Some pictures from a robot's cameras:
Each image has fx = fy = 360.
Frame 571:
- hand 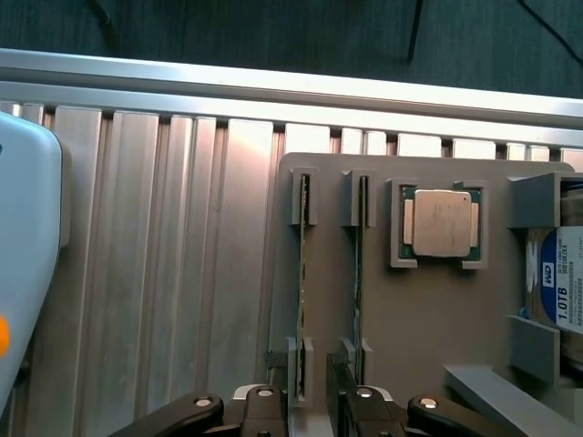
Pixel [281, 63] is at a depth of 111.1 cm.
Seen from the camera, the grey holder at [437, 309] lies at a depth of 24.2 cm.
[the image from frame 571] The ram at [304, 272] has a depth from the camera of 24.0 cm.
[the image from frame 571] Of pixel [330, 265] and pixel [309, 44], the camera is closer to pixel [330, 265].
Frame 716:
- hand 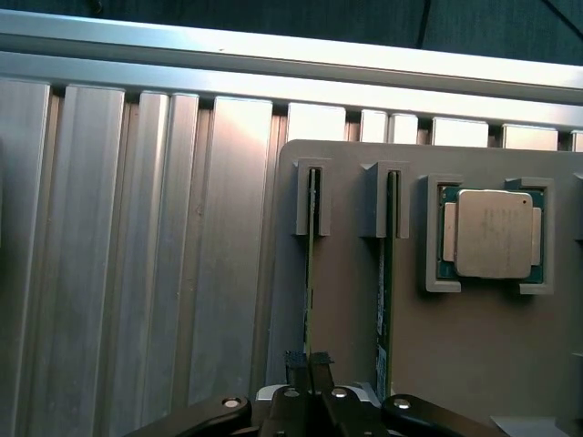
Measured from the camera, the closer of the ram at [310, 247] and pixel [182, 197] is the ram at [310, 247].
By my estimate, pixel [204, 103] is 19.5 cm from the camera.
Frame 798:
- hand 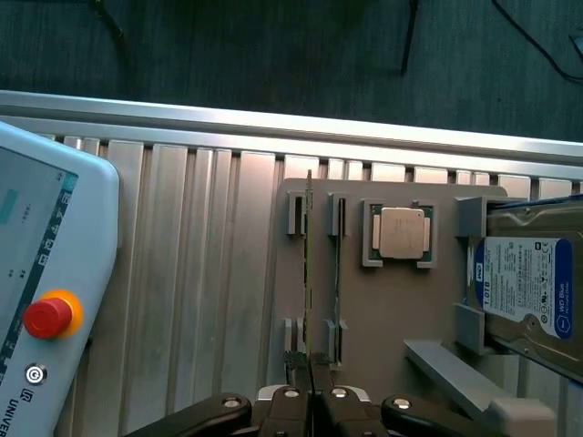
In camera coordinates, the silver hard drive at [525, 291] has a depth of 24.0 cm.
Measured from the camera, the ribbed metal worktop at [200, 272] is 32.0 cm away.
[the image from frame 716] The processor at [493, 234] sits 17.3 cm from the camera.
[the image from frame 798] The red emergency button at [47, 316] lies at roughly 25.6 cm from the camera.
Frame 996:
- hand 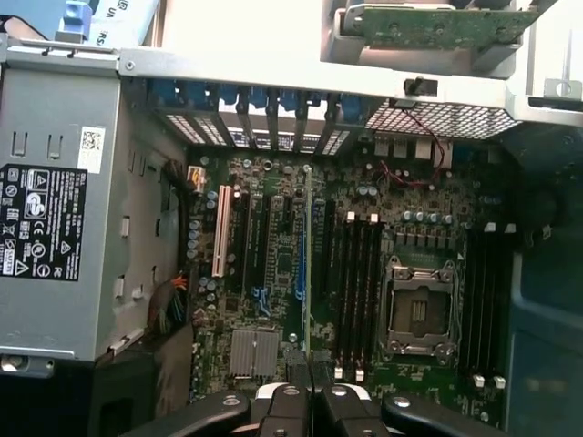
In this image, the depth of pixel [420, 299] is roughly 34.9 cm.
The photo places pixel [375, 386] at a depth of 34.8 cm.
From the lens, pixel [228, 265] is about 34.8 cm away.
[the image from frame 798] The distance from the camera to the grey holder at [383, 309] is 31.7 cm.
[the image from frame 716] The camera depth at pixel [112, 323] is 18.7 cm.
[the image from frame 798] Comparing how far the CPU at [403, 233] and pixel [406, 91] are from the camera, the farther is pixel [406, 91].
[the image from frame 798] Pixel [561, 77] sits 124.8 cm from the camera.
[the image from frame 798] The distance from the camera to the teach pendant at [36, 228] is 28.1 cm.
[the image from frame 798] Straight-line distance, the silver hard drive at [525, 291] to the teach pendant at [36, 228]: 36.4 cm.
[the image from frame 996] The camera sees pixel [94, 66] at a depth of 20.1 cm.
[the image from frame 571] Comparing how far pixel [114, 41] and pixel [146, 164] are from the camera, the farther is pixel [114, 41].
